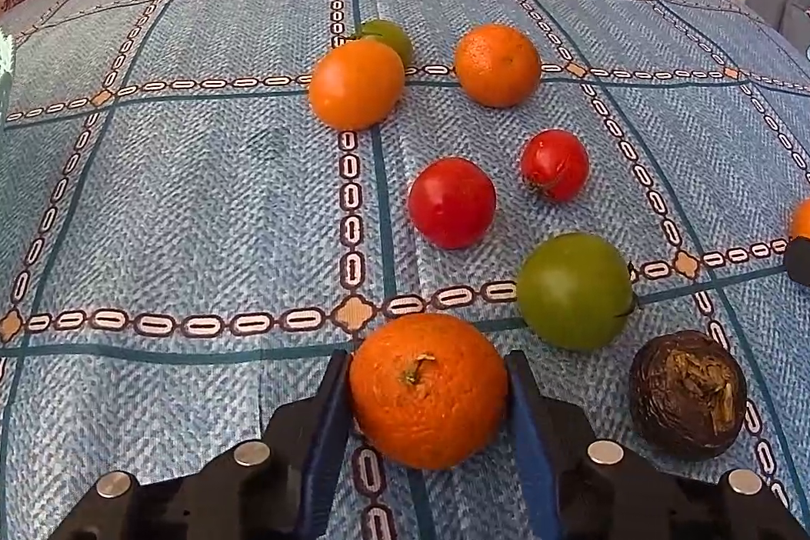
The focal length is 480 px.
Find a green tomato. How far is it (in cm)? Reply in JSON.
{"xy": [573, 285], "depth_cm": 12.4}
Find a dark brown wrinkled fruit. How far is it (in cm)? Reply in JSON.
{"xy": [688, 389], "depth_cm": 11.1}
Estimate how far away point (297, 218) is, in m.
0.162
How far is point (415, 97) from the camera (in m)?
0.212
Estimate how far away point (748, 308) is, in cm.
15.3
